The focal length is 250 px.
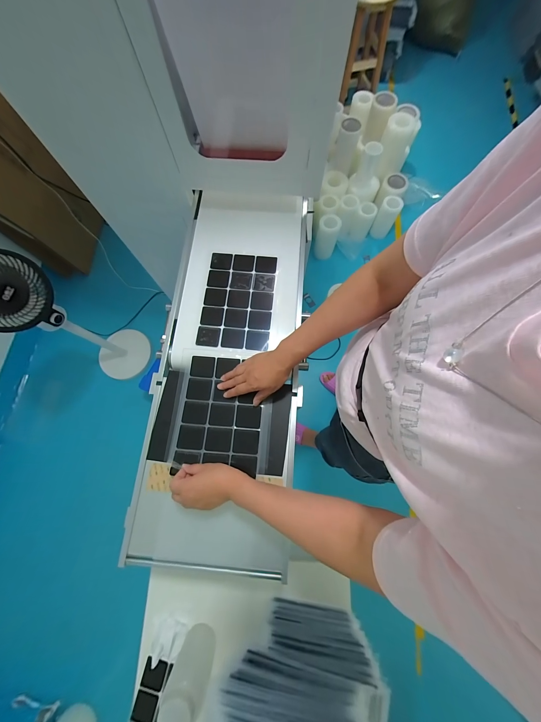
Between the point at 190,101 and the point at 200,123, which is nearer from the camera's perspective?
the point at 190,101

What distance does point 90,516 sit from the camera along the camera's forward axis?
1.490 meters

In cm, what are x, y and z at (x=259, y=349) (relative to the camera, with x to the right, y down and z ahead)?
(-2.6, -2.7, 58.8)

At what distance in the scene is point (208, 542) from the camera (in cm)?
49.1

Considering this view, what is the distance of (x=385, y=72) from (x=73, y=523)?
3.534 meters

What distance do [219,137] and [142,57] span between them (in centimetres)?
61.8

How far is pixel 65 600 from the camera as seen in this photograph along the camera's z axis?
1.237m

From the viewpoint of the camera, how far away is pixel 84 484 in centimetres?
154.6

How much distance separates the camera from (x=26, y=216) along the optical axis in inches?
48.40

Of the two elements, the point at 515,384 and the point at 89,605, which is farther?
the point at 89,605

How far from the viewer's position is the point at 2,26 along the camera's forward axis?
430 millimetres

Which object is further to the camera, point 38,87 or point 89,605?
point 89,605

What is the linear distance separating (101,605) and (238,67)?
2.277 metres

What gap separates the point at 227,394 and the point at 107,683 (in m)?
1.562

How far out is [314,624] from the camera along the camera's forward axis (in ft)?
1.668

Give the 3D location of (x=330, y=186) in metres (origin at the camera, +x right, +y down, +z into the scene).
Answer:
(0.324, -0.940, 1.330)

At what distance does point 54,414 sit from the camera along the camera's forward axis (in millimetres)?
1528

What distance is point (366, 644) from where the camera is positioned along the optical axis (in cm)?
46.7

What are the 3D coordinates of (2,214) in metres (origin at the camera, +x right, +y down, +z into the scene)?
(-1.261, -0.691, 1.159)

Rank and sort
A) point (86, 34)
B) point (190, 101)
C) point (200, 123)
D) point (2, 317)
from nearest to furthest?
point (86, 34), point (2, 317), point (190, 101), point (200, 123)

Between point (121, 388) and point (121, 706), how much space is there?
1.532m

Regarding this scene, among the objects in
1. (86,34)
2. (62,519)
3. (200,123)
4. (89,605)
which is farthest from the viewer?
(62,519)

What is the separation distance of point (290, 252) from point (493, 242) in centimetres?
64.6
